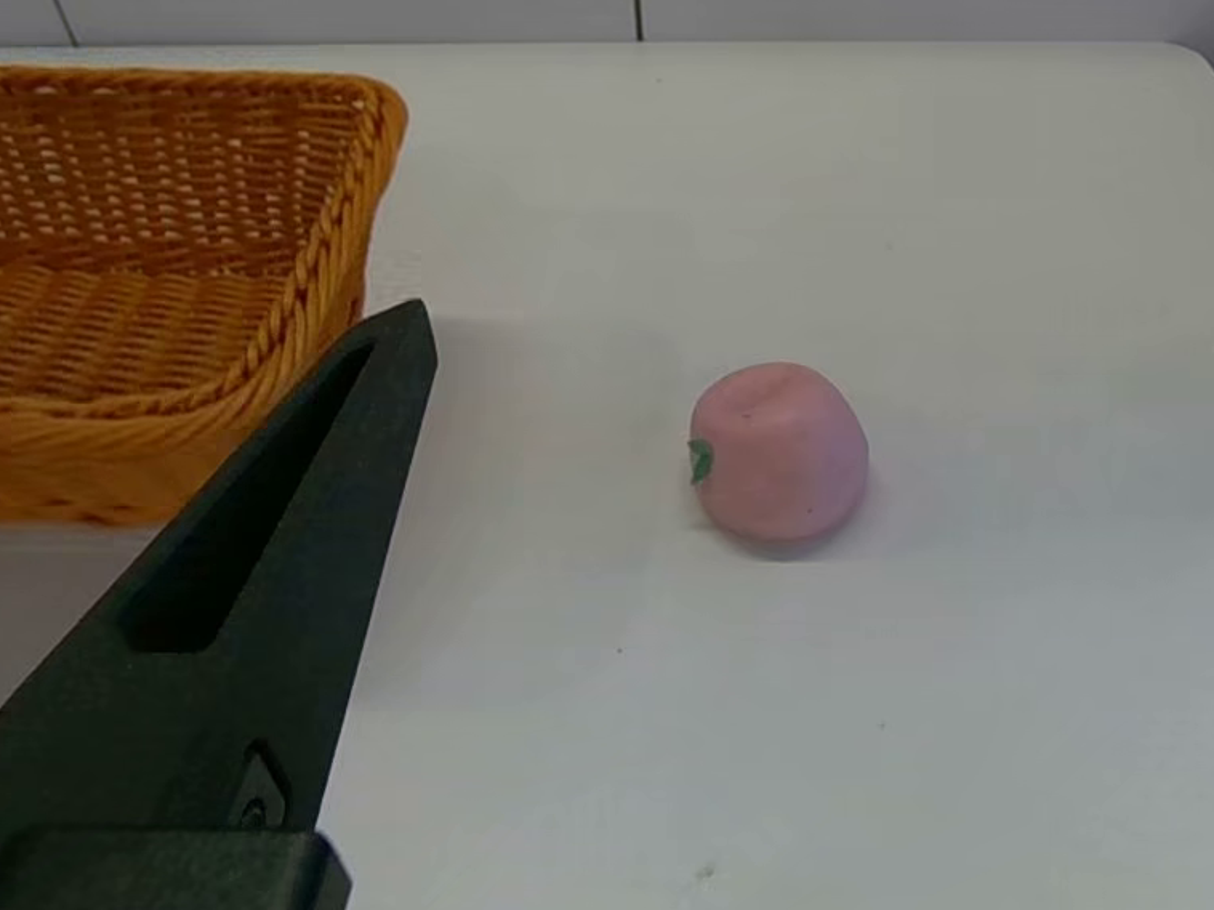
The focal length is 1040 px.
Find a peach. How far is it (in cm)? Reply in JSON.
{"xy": [782, 455], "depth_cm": 32.7}
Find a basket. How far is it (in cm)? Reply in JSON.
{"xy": [34, 255], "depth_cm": 45.2}
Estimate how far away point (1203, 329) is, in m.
0.44
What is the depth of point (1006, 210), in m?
0.52
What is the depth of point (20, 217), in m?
0.44
